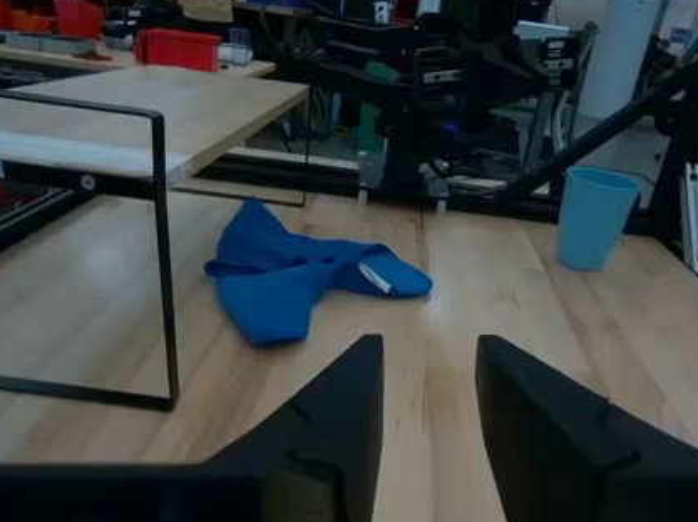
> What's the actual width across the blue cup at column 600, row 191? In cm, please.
~6.9 cm.
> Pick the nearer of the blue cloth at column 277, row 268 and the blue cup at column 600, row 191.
The blue cloth.
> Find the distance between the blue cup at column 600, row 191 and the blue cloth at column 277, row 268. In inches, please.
~13.5 in.
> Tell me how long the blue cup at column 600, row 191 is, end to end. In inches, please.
~4.7 in.
